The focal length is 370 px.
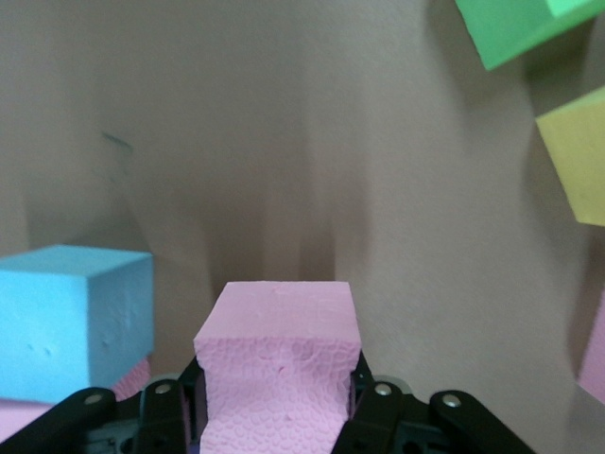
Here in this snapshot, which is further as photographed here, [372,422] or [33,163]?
[33,163]

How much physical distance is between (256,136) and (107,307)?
0.376 feet

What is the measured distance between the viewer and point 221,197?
0.677 ft

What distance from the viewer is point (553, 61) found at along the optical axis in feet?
0.61

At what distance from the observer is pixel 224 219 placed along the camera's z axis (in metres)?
0.21

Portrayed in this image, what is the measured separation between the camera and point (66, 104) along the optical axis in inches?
8.08

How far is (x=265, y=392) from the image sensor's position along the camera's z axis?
0.12 m

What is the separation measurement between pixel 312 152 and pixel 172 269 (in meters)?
0.10

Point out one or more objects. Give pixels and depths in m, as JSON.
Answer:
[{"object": "pink block", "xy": [276, 363], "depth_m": 0.122}]

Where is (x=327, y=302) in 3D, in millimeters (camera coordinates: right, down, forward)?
(9, 29, 149)

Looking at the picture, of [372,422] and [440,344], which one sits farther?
[440,344]

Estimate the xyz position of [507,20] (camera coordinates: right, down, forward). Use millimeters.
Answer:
(86, -90, 154)

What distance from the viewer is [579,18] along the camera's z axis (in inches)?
6.38

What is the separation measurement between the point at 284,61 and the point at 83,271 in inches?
5.68

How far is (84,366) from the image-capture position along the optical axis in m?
0.16

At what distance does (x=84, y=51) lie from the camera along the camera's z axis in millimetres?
201

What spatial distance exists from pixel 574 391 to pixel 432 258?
0.11 meters
